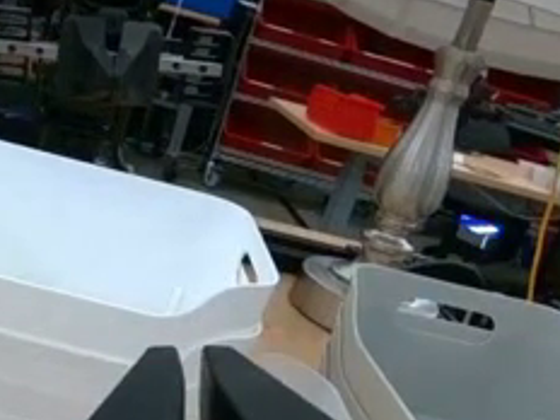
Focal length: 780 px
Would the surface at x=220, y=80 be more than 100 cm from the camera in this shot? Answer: No
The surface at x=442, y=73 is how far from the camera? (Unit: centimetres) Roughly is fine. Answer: 68 cm
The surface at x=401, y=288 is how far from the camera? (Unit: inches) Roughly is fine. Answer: 17 in
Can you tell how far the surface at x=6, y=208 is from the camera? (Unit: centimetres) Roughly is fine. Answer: 43 cm
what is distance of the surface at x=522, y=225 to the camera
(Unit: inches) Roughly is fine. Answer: 150 in
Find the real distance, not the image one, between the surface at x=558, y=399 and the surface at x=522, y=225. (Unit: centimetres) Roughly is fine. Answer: 348 cm
